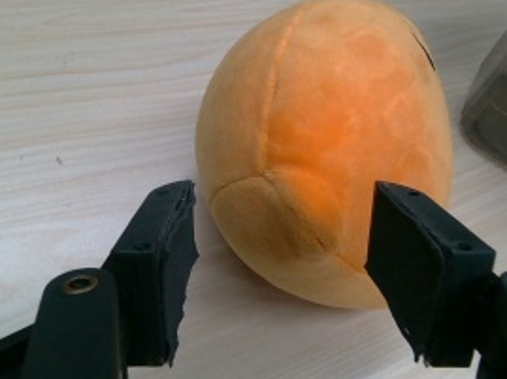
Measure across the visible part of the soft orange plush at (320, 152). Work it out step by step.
Real size ≈ 11.5 cm
Edge pixels: (253, 268), (401, 16)
Size in pixels = √((401 - 253)² + (268 - 16)²) = 292 px
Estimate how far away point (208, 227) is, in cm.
22.1
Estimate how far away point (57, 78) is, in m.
0.254
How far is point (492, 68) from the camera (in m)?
0.289
